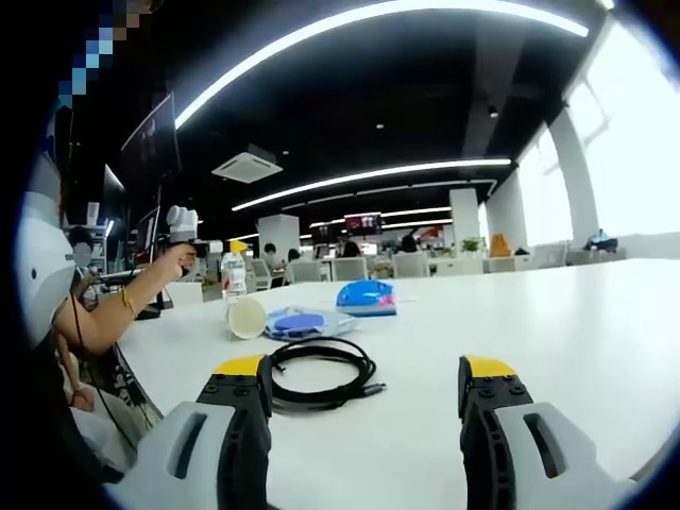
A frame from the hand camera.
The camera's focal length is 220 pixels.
What's the distance to the spot at pixel <233, 274> from the camera position?
(A) 42 centimetres
(B) 12 centimetres
(C) 22 centimetres
A
the camera and the spot at pixel <407, 179> more than 600 centimetres apart?
(A) No
(B) Yes
A
Would you say the spot at pixel <410, 396> or the spot at pixel <455, 157> is farther from the camera?
(A) the spot at pixel <410, 396>
(B) the spot at pixel <455, 157>
B
I need the depth offset of the spot at pixel <315, 94> relative to the spot at pixel <435, 421>, please.
(A) 104 centimetres
(B) 201 centimetres
B
how far is it the spot at pixel <435, 421> to the spot at pixel <233, 274>
(A) 26 centimetres
(B) 45 centimetres
(C) 75 centimetres
B
Depth reading at the spot at pixel <352, 269>?
(A) 170 centimetres
(B) 283 centimetres
B
